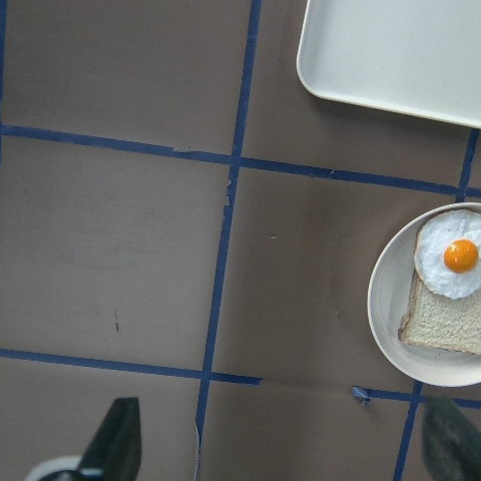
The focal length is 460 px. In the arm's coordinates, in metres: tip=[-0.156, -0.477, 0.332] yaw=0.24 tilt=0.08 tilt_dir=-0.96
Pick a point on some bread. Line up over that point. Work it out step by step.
Bread: pixel (466, 325)
Where the gripper would land: (244, 239)
Gap right in the picture: about 0.237 m
Gap up in the picture: about -0.092 m
Picture right, in the arm's axes = (cos(yaw), sin(yaw)) = (cos(0.24), sin(0.24)) = (0.971, 0.238)
Picture up, in the arm's axes = (-sin(yaw), cos(yaw)) = (-0.238, 0.971)
Move = gap right * picture right + gap up * picture up = 0.237 * (0.971, 0.238) + (-0.092) * (-0.238, 0.971) = (0.252, -0.033) m
Target = tip + move = (-0.156, -0.477) + (0.252, -0.033) = (0.096, -0.510) m
Distance to move = sqrt(0.252^2 + (-0.033)^2) = 0.254 m
Lined up already (within 0.02 m)? 0.254 >= 0.02, so no
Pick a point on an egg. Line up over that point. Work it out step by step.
Egg: pixel (457, 253)
Where the gripper would land: (244, 239)
Gap right in the picture: about 0.213 m
Gap up in the picture: about -0.010 m
Picture right, in the arm's axes = (cos(yaw), sin(yaw)) = (cos(0.24), sin(0.24)) = (0.971, 0.238)
Picture up, in the arm's axes = (-sin(yaw), cos(yaw)) = (-0.238, 0.971)
Move = gap right * picture right + gap up * picture up = 0.213 * (0.971, 0.238) + (-0.010) * (-0.238, 0.971) = (0.209, 0.041) m
Target = tip + move = (-0.156, -0.477) + (0.209, 0.041) = (0.053, -0.436) m
Distance to move = sqrt(0.209^2 + 0.041^2) = 0.213 m
Lined up already (within 0.02 m)? 0.213 >= 0.02, so no
